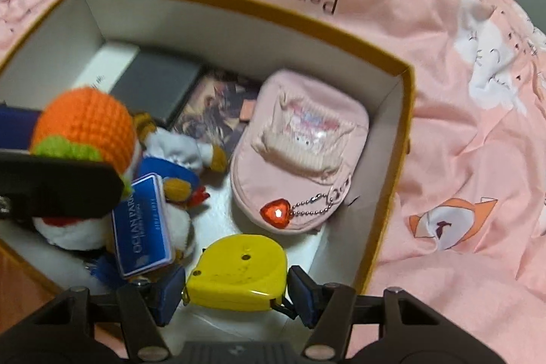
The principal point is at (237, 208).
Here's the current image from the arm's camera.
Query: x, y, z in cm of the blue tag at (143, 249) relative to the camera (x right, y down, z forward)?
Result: (-5.5, 2.5, 15.9)
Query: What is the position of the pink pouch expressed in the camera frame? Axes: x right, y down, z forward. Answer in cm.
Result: (4.1, -3.6, 18.9)
